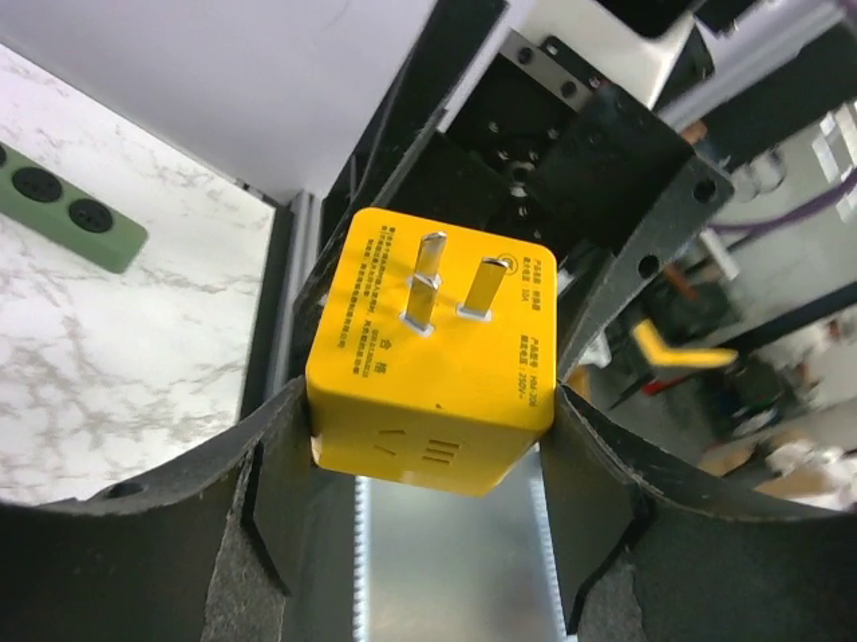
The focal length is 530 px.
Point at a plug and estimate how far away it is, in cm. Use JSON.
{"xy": [433, 361], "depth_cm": 12.4}
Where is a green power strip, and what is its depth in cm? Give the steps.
Pixel: (46, 203)
Endpoints: (47, 237), (76, 187)
Span in pixels = √((76 - 47)² + (237 - 187)²) = 58 px
Real span ≈ 5.2 cm
Depth = focal length · real span / span in pixels = 530 · 5.2 / 58 = 47.5 cm
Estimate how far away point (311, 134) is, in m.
0.711
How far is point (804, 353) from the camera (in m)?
3.808
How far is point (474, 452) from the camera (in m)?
0.133
